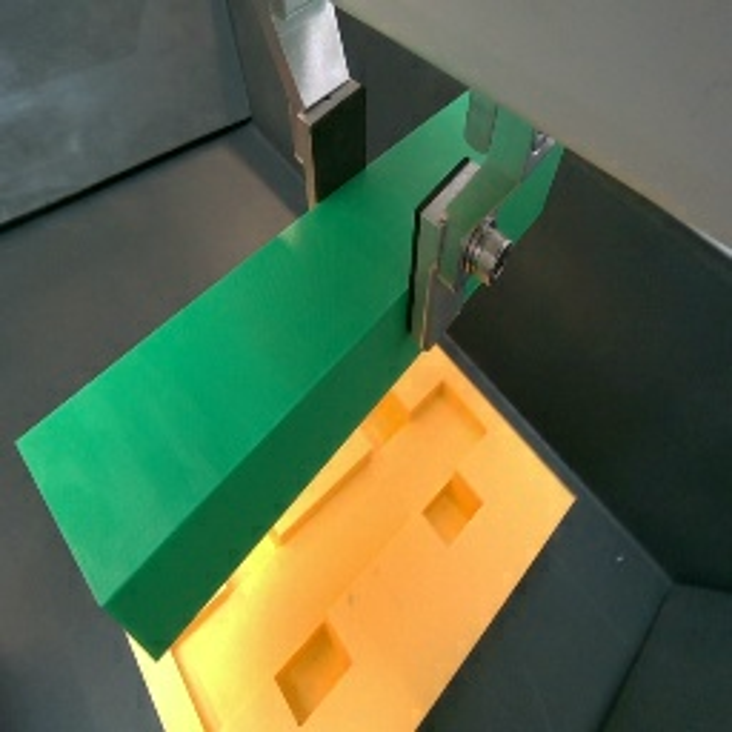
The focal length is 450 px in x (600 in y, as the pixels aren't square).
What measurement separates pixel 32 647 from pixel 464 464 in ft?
0.871

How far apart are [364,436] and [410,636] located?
92 mm

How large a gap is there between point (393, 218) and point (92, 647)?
258 mm

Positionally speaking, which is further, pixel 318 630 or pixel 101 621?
pixel 101 621

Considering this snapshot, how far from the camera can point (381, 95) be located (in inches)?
15.39

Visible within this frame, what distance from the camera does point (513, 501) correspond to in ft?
0.876

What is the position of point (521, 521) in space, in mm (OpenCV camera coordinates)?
(96, 69, 261)

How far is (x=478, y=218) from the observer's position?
10.5 cm

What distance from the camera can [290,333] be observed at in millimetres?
113

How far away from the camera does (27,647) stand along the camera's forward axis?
0.255 meters

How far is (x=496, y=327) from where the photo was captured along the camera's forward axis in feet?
1.183

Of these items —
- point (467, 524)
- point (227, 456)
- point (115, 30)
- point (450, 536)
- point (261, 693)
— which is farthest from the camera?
point (115, 30)

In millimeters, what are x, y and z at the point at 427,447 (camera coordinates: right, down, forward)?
(46, 40, 293)

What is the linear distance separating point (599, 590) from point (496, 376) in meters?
0.139

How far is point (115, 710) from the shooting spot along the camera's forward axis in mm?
245

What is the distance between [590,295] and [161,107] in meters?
0.444

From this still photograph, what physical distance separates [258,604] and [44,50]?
0.447m

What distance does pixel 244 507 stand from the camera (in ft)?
0.339

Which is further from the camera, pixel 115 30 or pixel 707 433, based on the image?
pixel 115 30

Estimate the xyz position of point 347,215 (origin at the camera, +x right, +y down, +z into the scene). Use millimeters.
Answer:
(-3, -34, 136)

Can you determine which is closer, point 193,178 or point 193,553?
point 193,553

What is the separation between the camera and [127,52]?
460 mm

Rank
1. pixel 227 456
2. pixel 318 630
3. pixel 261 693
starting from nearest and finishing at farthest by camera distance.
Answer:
1. pixel 227 456
2. pixel 261 693
3. pixel 318 630
